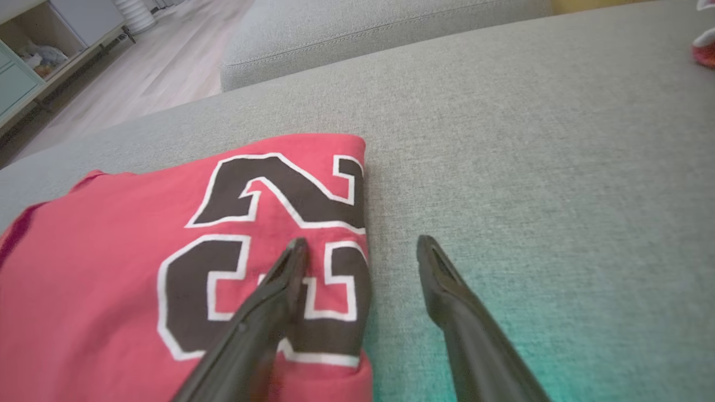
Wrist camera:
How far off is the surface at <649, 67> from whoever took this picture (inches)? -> 6.1 inches or so.
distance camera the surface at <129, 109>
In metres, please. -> I'd say 1.348 metres.
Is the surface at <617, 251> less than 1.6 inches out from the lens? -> no
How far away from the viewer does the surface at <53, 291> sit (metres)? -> 0.104 metres from the camera.
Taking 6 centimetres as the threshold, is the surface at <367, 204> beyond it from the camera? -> yes
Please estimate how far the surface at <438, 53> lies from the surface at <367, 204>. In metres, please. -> I get 0.167 metres.
